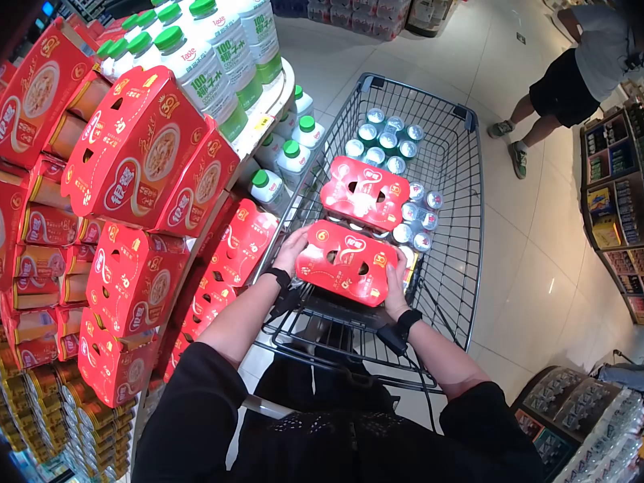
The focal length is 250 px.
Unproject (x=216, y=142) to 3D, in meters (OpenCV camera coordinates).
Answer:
(-0.160, -0.151, 0.331)

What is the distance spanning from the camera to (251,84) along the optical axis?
40.4cm

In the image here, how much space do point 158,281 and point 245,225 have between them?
26.7 cm

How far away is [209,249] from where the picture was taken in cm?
56.6

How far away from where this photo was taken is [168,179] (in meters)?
0.282

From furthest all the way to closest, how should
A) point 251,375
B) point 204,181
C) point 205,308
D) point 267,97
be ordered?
1. point 251,375
2. point 205,308
3. point 267,97
4. point 204,181

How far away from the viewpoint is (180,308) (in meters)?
0.577

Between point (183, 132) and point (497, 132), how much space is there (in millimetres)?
1944

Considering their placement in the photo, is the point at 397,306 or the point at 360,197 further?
the point at 360,197

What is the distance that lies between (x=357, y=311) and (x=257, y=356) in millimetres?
1002

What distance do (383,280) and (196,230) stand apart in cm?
37.6

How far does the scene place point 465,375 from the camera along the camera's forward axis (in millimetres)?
319

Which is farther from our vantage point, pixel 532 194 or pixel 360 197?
pixel 532 194

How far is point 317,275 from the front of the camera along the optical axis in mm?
496

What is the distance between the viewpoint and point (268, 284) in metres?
0.425

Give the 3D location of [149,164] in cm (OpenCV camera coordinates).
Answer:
(-20.4, -9.3, 23.1)

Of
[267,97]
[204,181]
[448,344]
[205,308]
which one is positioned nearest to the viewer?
[204,181]

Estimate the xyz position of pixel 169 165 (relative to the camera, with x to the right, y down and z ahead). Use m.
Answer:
(-0.199, -0.101, 0.269)

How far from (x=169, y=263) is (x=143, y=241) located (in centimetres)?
7.5

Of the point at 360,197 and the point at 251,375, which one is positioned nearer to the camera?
the point at 360,197

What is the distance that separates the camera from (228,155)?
381 millimetres

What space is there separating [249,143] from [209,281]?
0.344 meters

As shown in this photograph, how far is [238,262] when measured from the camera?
0.569 metres
